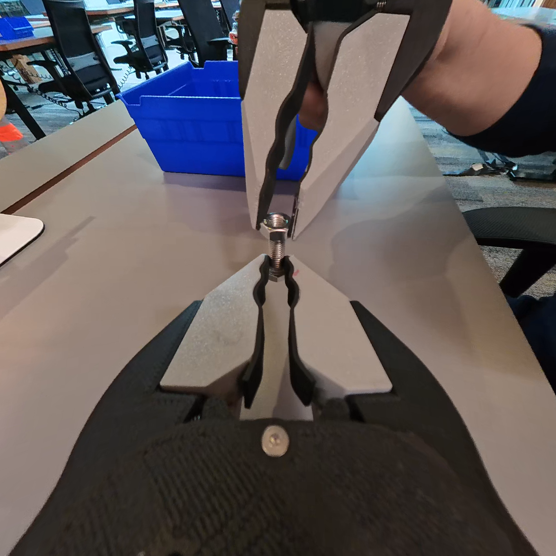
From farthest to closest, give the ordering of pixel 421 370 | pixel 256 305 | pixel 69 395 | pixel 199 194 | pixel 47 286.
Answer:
pixel 199 194 → pixel 47 286 → pixel 69 395 → pixel 256 305 → pixel 421 370

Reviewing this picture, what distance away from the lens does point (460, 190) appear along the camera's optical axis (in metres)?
1.64

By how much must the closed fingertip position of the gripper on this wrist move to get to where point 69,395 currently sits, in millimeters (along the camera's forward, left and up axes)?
(16, 150, -100)

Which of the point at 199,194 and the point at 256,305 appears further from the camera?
the point at 199,194

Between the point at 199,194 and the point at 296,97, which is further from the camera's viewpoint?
the point at 199,194

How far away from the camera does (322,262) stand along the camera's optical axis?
9.54 inches

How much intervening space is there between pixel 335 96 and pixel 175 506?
145 millimetres

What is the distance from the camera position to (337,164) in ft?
0.36

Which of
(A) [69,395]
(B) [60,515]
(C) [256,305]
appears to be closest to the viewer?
(B) [60,515]

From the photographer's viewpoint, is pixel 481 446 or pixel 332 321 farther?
pixel 481 446

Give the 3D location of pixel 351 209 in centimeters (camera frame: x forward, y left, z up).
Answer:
(29.7, -9.4, 8.7)

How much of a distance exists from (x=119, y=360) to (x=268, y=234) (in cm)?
16.0

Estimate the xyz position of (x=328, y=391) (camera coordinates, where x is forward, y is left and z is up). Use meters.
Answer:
(0.066, -0.014, -0.032)

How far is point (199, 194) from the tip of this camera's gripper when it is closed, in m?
0.23

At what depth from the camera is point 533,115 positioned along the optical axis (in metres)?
0.20

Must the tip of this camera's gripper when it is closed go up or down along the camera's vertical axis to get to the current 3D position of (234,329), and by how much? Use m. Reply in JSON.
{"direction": "down", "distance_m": 0.032}

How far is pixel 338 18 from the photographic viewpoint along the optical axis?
11.4cm

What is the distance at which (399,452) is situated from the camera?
4.8cm

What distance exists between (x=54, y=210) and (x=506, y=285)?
78.1 centimetres

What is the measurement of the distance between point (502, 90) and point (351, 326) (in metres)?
0.25

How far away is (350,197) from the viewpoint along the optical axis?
315 millimetres

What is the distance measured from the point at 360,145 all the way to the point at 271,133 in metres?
0.04

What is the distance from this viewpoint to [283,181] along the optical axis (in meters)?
0.35

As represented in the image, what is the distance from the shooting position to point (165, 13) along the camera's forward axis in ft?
10.72

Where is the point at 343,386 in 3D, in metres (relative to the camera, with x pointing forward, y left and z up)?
(0.064, -0.018, -0.030)

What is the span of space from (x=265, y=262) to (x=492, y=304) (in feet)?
0.70

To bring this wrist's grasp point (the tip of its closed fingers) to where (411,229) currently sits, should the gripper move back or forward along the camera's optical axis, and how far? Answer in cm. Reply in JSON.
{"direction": "forward", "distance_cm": 11.7}
